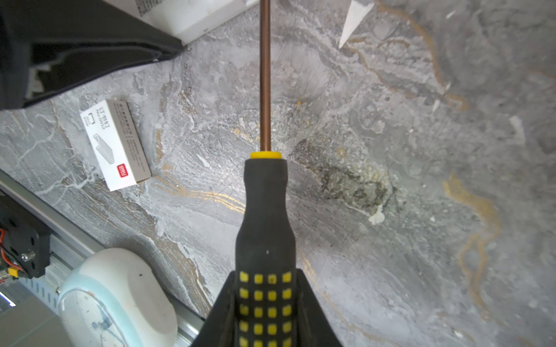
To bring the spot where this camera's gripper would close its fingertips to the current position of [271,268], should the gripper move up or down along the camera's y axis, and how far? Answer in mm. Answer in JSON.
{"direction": "up", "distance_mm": 19}

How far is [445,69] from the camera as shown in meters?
0.085

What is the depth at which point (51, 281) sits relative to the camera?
0.775 ft

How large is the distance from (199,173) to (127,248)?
0.111m

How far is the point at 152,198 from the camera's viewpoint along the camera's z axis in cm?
15.7

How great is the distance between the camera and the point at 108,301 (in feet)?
0.463

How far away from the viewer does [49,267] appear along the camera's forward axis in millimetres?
233

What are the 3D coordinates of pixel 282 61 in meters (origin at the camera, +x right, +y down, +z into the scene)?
(0.010, -0.055, 0.106)

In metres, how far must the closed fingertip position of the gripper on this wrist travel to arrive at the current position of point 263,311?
0.032

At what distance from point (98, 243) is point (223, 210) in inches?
6.07

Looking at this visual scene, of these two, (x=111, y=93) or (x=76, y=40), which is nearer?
(x=76, y=40)

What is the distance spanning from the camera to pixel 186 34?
109 millimetres

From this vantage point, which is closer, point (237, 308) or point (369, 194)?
point (237, 308)

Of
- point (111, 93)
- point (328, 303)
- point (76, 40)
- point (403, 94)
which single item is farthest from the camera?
point (111, 93)

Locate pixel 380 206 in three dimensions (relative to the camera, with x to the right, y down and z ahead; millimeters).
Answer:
(63, 19, 105)

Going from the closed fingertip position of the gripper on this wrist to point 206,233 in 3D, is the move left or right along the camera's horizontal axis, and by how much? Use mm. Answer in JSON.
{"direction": "left", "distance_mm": 43}

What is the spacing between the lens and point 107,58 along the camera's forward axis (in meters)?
0.098

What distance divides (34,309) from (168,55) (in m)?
0.393

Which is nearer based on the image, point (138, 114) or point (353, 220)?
point (353, 220)

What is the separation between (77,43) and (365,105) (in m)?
0.117

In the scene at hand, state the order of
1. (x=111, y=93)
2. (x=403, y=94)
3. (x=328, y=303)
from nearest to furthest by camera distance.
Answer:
(x=403, y=94) → (x=328, y=303) → (x=111, y=93)

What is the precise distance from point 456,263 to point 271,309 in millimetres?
103

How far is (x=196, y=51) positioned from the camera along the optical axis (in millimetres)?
120

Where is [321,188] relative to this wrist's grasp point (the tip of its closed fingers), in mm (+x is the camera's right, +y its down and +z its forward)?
(34, -41, 19)

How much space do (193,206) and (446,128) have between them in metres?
0.154

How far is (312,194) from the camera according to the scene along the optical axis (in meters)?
0.115

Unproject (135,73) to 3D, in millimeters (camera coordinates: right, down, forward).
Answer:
(-90, -64, 137)
